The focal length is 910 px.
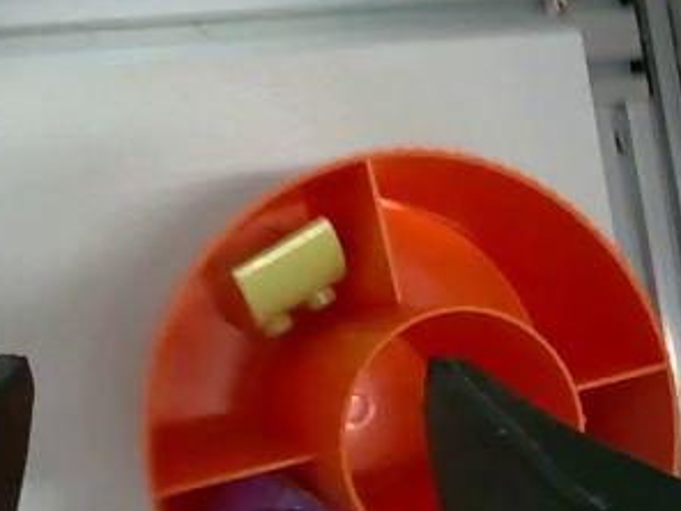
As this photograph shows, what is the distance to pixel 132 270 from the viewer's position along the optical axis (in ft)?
1.040

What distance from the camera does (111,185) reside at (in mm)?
318

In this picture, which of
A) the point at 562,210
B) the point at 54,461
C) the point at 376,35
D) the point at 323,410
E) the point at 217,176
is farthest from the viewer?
the point at 376,35

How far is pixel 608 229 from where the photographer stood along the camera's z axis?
371 mm

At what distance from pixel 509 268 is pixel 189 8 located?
0.160 meters

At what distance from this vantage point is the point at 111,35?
0.345 meters

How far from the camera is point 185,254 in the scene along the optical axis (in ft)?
1.059

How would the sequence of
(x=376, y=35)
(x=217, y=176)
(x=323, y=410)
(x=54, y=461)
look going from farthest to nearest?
(x=376, y=35) > (x=217, y=176) > (x=54, y=461) > (x=323, y=410)

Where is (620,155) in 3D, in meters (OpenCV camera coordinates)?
(0.119, -0.043, 0.403)

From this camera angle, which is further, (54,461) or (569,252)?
(54,461)

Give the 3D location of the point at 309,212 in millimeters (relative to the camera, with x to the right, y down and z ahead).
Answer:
(-9, -12, 262)

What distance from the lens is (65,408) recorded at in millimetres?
306

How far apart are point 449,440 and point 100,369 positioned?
0.671 ft

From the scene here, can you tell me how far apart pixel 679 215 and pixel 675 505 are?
33.8 centimetres

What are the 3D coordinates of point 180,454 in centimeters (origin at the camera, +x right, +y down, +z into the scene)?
(-4.4, 5.4, 24.6)

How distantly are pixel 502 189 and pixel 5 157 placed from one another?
0.170m

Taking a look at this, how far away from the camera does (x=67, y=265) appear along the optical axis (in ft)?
1.020

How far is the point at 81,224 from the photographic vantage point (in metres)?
0.314

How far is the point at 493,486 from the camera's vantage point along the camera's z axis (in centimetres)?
11.1

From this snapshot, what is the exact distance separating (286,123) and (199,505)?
0.148 metres

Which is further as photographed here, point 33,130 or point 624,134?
point 624,134

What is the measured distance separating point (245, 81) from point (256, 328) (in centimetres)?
10.9
